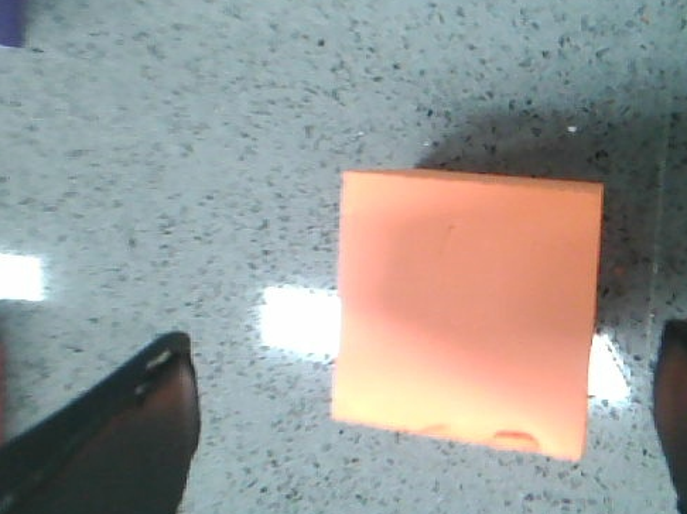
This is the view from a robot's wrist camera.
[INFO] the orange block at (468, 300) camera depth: 15.9 cm.
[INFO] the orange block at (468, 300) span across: 5.8 cm.
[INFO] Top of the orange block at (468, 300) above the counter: 5.8 cm.
